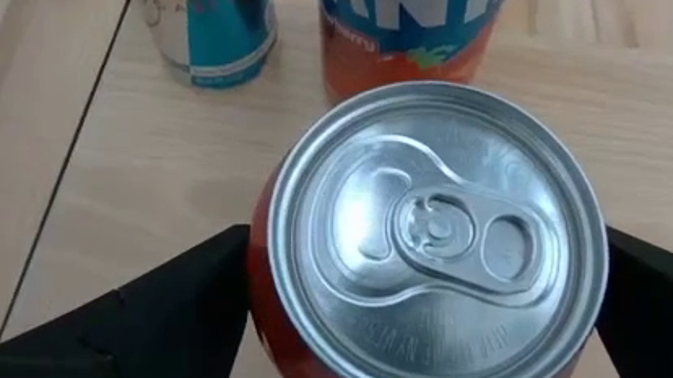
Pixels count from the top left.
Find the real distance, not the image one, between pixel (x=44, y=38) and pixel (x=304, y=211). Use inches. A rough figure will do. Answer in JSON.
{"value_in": 11}

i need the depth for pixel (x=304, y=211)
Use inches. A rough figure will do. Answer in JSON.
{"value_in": 3}

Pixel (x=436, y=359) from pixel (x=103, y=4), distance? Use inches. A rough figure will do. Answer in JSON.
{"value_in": 12}

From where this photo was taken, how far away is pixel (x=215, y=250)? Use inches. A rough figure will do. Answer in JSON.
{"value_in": 4}

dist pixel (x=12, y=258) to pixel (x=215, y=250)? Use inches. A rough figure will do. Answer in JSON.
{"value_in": 8}

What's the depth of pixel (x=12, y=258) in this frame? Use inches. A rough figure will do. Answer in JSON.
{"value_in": 10}

